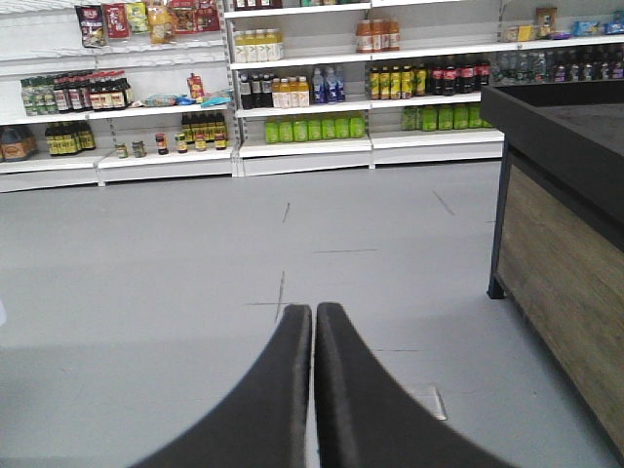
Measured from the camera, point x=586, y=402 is 112.3 centimeters away.
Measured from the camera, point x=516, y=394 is 132.5 centimeters away.
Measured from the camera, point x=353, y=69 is 332.2 centimeters away.
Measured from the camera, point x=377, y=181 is 293.9 centimeters away.
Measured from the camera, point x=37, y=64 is 330.2 centimeters away.
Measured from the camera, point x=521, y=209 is 146.2 centimeters away.
